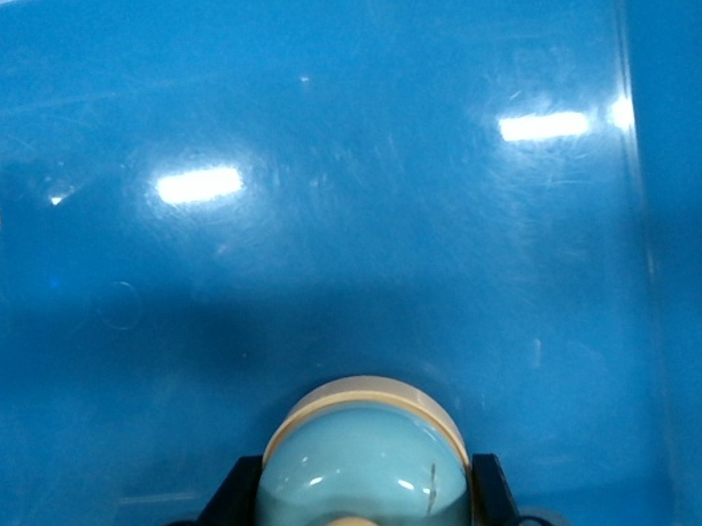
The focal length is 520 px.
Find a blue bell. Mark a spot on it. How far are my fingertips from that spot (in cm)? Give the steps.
Where the fingertips would meet: pixel (367, 476), depth ≈ 16.4 cm
Blue bell: pixel (365, 493), depth ≈ 12.3 cm
Ahead = object depth - fingertip depth = 12.3 - 16.4 = -4.1 cm
Right of the fingertips ≈ 0.2 cm
Down from the fingertips ≈ -1.1 cm
Total distance = √(ahead² + right² + down²) = √((-4.1)² + 0.2² + (-1.1)²) = 4.2 cm
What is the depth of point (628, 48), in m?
0.148
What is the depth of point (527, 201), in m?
0.157
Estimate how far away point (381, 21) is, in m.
0.154
